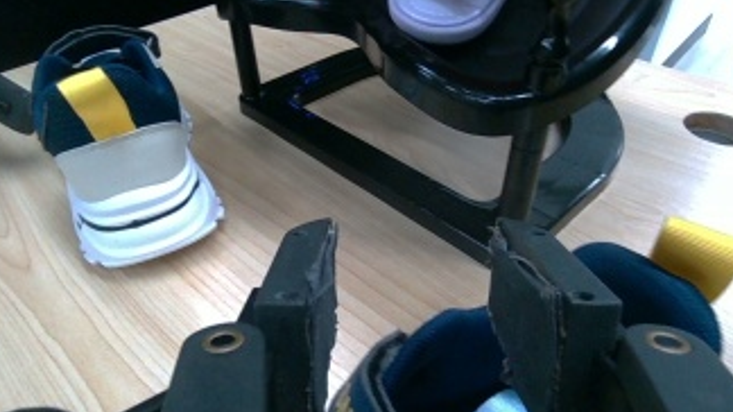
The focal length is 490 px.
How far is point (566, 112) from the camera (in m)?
0.211
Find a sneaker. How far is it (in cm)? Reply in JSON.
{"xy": [111, 121], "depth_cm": 23.5}
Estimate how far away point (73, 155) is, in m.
0.240
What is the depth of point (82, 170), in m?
0.245
